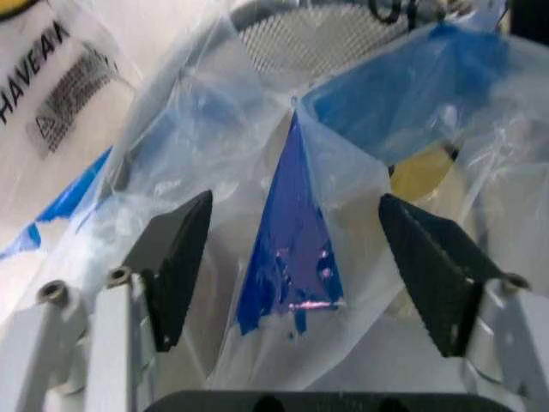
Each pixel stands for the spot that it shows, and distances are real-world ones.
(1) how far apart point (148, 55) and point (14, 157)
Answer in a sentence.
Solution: I get 18.2 centimetres.
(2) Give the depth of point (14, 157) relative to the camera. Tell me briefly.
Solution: Estimated at 29.2 centimetres.
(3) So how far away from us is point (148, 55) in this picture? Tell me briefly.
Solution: 38.2 centimetres from the camera.
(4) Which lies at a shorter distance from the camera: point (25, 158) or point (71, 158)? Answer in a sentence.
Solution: Point (25, 158) sits closer.
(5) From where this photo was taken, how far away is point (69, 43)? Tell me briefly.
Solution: 30.7 centimetres from the camera.
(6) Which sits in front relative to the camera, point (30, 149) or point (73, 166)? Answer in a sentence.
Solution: Point (30, 149) is the nearer one.
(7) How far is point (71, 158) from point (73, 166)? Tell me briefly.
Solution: Straight line: 1.0 centimetres.
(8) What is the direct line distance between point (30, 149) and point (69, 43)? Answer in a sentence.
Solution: It comes to 9.9 centimetres.
